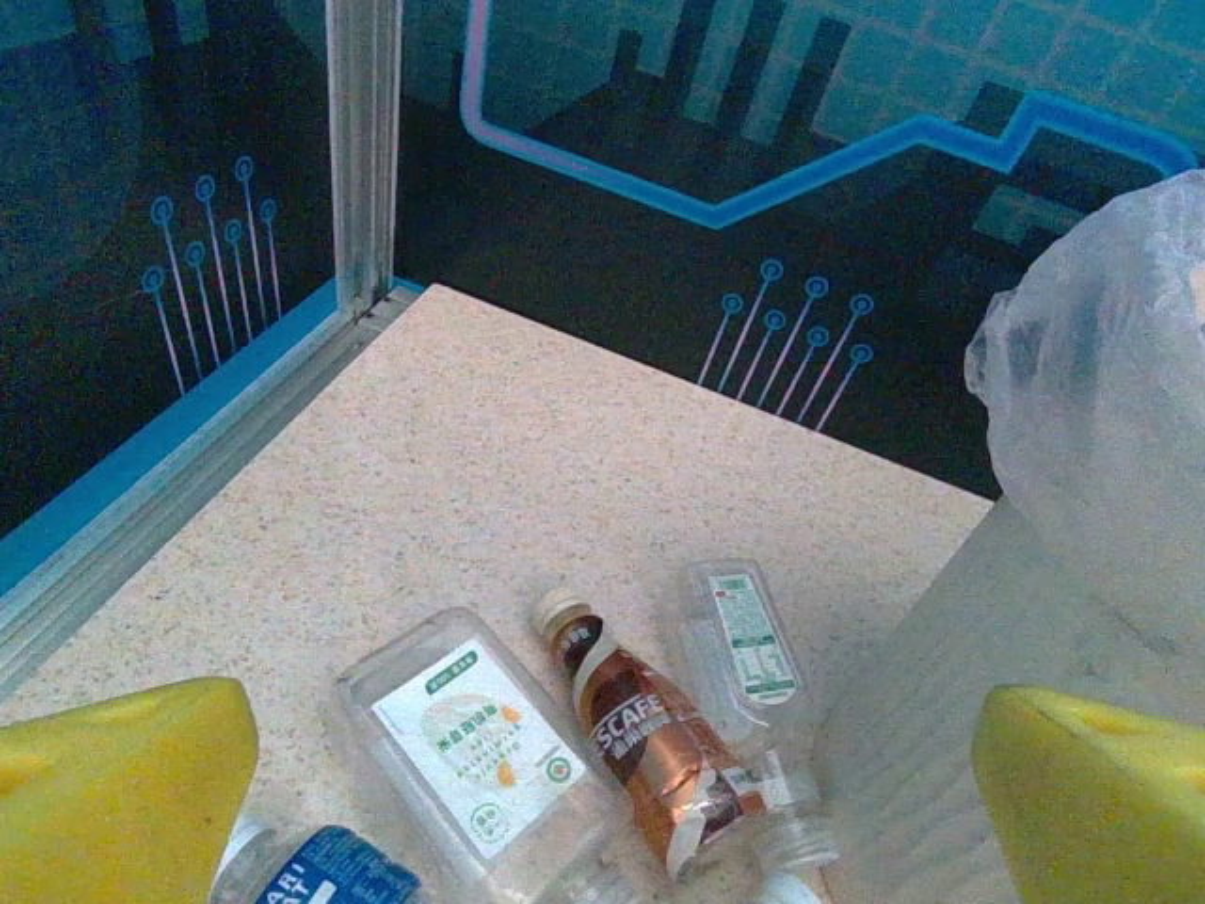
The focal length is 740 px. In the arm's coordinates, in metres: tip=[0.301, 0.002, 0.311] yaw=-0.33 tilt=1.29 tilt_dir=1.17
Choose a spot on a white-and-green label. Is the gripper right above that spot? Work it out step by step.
White-and-green label: pixel (763, 669)
Going straight down, the gripper lands: below the image
Offset right in the image ~ 0.144 m
Offset up in the image ~ 0.159 m
Image right, in the arm's axes = (cos(yaw), sin(yaw)) = (cos(-0.33), sin(-0.33)) = (0.946, -0.324)
Image up, in the arm's axes = (-sin(yaw), cos(yaw)) = (0.324, 0.946)
Move = offset right * image right + offset up * image up = 0.144 * (0.946, -0.324) + 0.159 * (0.324, 0.946) = (0.188, 0.104) m
Target = tip + move = (0.301, 0.002) + (0.188, 0.104) = (0.489, 0.106) m
Distance to move = sqrt(0.188**2 + 0.104**2) = 0.215 m
Lined up (within 0.02 m)? 0.215 >= 0.02, so no
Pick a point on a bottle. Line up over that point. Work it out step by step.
Bottle: pixel (691, 791)
Going straight down, the gripper lands: below the image
Offset right in the image ~ 0.099 m
Offset up in the image ~ 0.091 m
Image right, in the arm's axes = (cos(yaw), sin(yaw)) = (cos(-0.33), sin(-0.33)) = (0.946, -0.324)
Image up, in the arm's axes = (-sin(yaw), cos(yaw)) = (0.324, 0.946)
Move = offset right * image right + offset up * image up = 0.099 * (0.946, -0.324) + 0.091 * (0.324, 0.946) = (0.123, 0.054) m
Target = tip + move = (0.301, 0.002) + (0.123, 0.054) = (0.424, 0.056) m
Distance to move = sqrt(0.123**2 + 0.054**2) = 0.134 m
Lined up already (within 0.02 m)? 0.134 >= 0.02, so no
